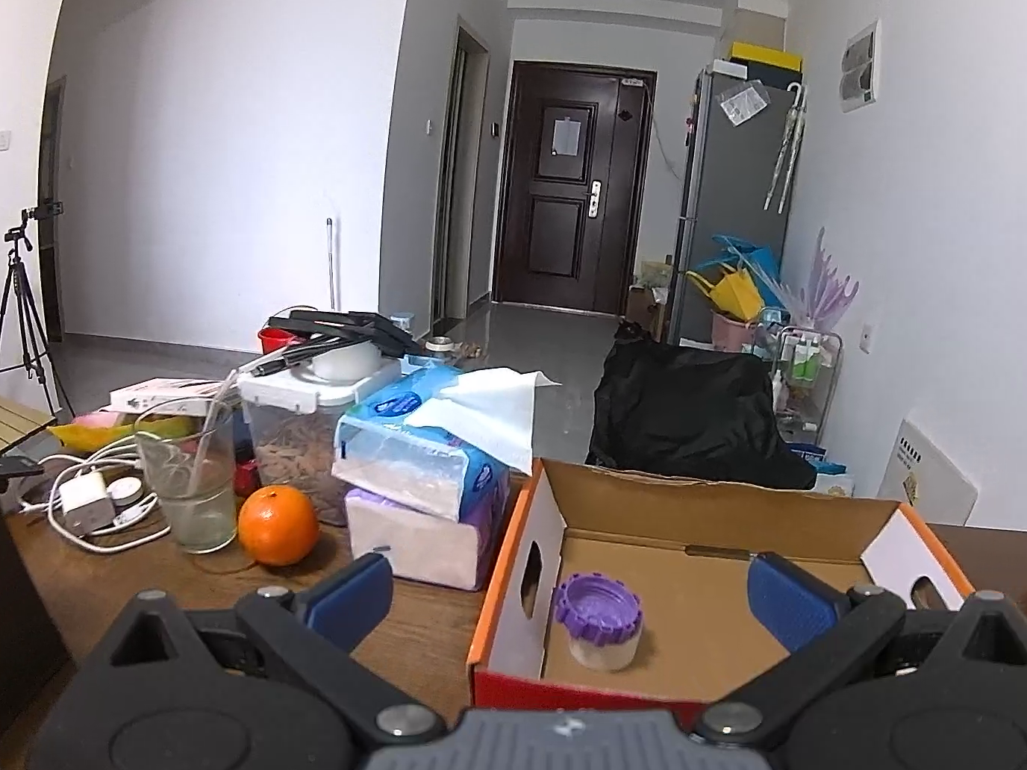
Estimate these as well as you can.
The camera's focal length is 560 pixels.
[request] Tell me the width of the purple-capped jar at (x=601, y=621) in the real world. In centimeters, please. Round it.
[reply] 5 cm.
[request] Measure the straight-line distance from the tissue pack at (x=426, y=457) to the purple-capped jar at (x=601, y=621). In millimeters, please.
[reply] 153 mm.
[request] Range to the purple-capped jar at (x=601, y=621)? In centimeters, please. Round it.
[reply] 32 cm.
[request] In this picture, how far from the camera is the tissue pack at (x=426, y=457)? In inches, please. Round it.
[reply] 14 in.
